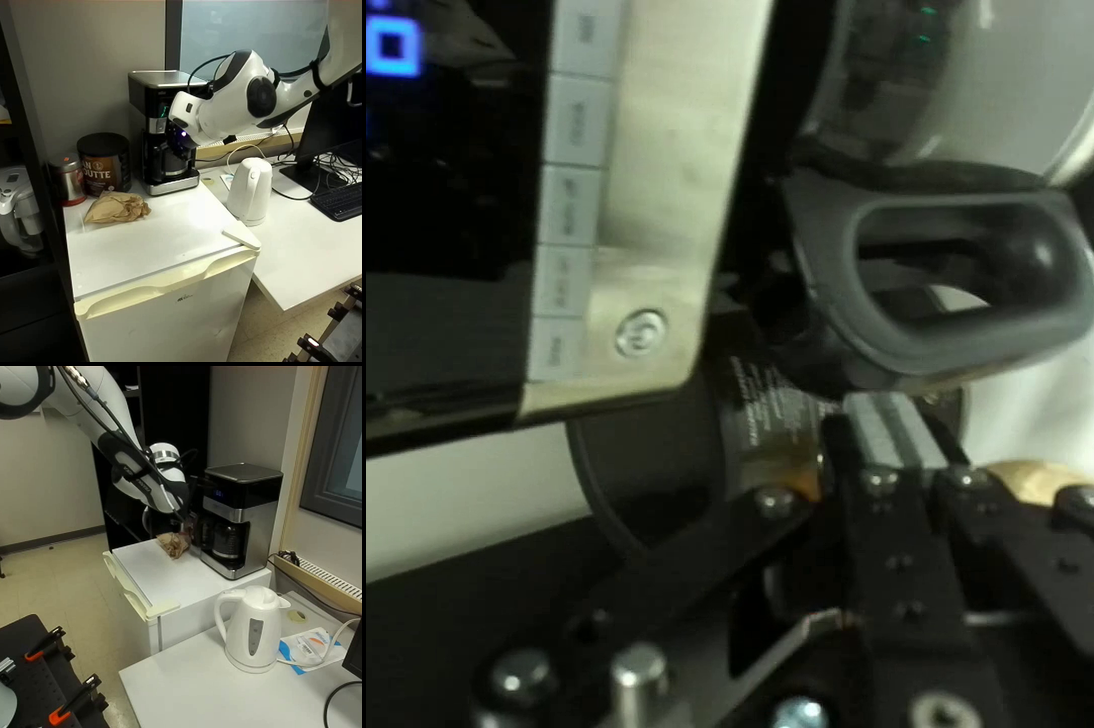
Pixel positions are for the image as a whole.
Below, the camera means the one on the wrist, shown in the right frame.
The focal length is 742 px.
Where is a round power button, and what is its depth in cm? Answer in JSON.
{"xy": [641, 331], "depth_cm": 18.1}
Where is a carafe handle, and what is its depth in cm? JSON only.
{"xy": [977, 327], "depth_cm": 23.5}
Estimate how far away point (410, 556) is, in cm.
47.6
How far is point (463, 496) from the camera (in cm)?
48.0
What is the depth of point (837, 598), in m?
0.127
